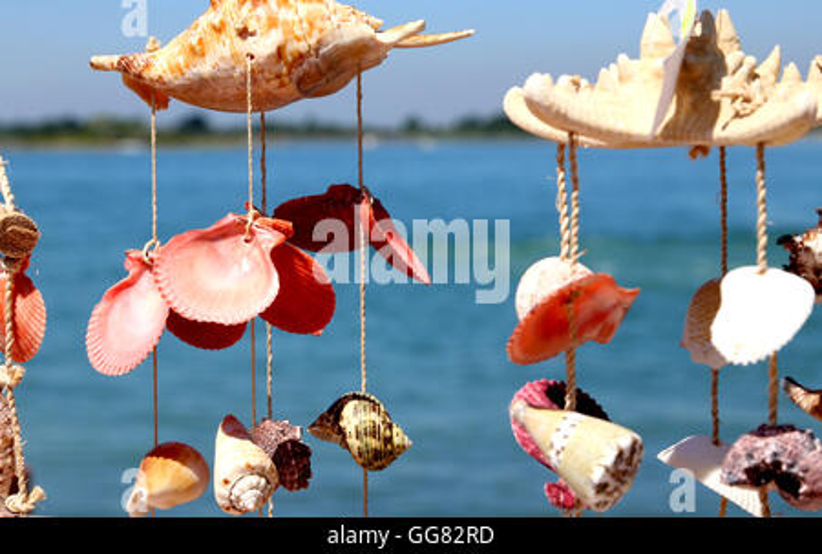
Query: What depth does the camera see the red shell at (x=587, y=319) at? Use cm.
Result: 62.8
Query: What depth does the camera see the white shell at (x=711, y=470) at? Use cm.
Result: 64.8
Query: What depth does the camera see the hanging seashell at (x=696, y=103) at? Use cm.
Result: 61.5
Query: What depth does the camera see the surface at (x=590, y=121) at? Use cm.
Result: 60.9
Query: What depth does the camera see the pink scallop shell at (x=220, y=271) at? Use cm.
Result: 66.3
